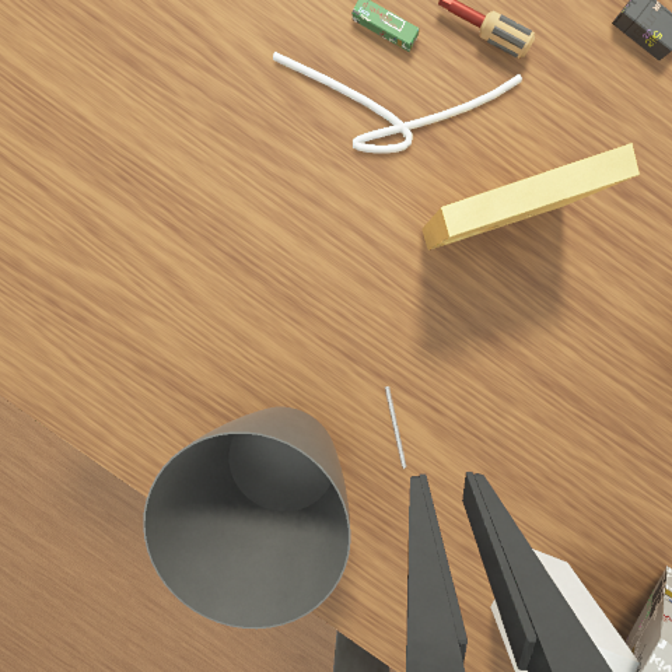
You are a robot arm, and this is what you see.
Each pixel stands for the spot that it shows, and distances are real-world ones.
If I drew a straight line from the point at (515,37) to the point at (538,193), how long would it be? About 16.1 centimetres
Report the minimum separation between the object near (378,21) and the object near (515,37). About 2.3 centimetres
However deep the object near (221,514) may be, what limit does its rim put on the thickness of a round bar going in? About 14.3 centimetres
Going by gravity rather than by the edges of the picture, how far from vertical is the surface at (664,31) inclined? About 89°
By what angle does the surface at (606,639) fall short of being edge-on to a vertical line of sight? About 0°
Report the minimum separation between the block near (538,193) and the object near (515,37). About 10.6 centimetres
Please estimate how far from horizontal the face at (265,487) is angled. About 0°
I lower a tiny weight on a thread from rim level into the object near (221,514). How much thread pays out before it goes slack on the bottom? About 11.7 centimetres
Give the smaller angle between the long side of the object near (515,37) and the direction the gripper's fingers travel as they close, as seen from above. About 31°
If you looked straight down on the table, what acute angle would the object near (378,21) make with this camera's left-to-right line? About 29°
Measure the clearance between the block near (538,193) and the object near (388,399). About 13.0 centimetres
